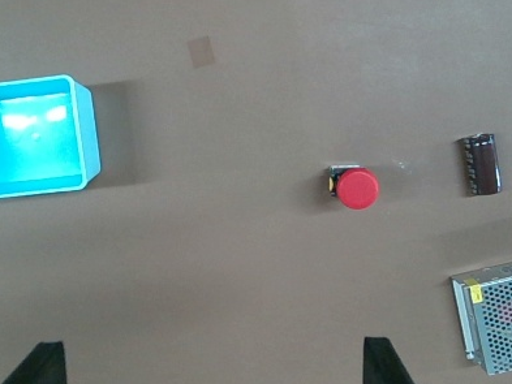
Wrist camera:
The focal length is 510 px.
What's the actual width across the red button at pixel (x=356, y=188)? 3.9 cm.
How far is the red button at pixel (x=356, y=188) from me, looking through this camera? 47.1 cm.
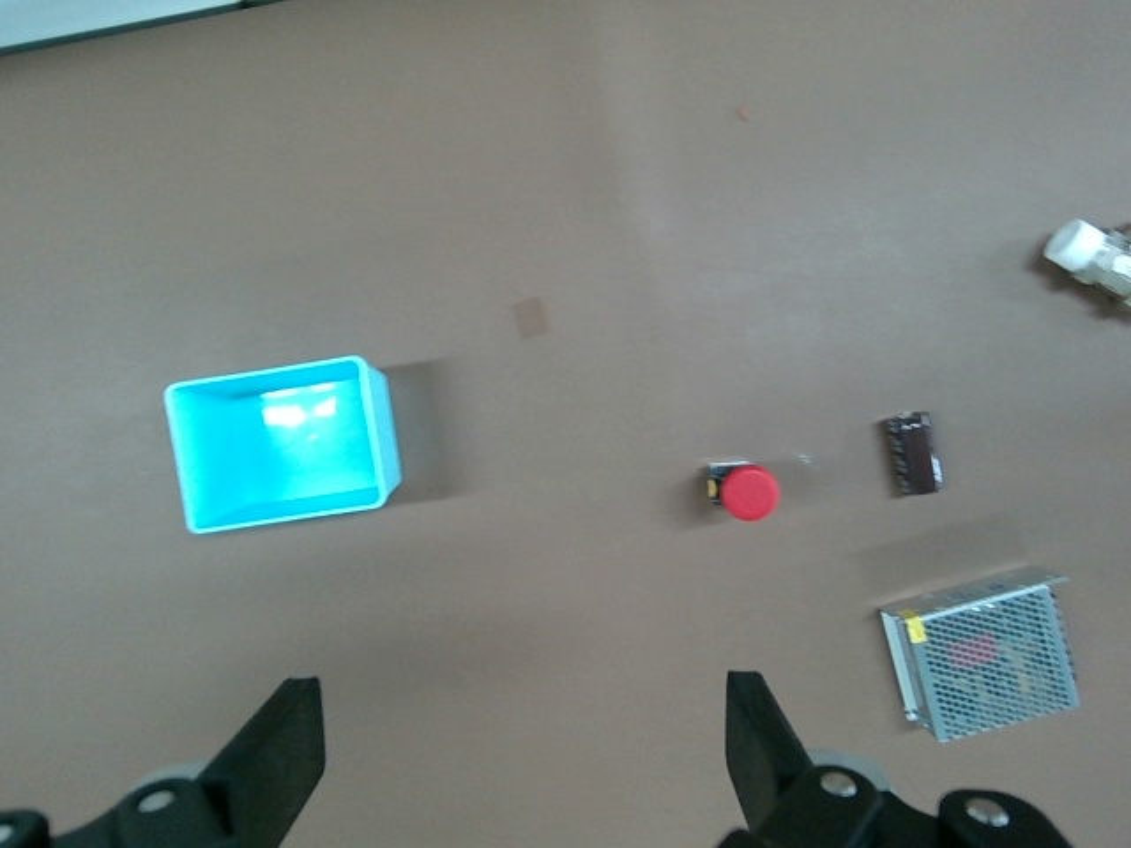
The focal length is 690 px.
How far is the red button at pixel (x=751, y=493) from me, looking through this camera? 47.4 cm.
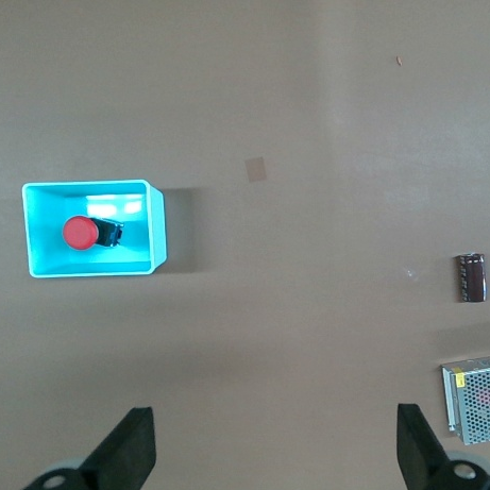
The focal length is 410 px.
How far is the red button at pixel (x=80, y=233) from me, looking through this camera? 46.0 cm.
